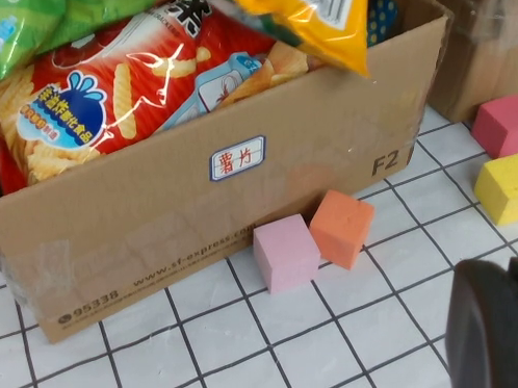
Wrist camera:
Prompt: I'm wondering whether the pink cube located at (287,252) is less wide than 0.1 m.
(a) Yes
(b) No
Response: a

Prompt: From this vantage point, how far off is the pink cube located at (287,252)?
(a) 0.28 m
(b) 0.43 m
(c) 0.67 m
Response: b

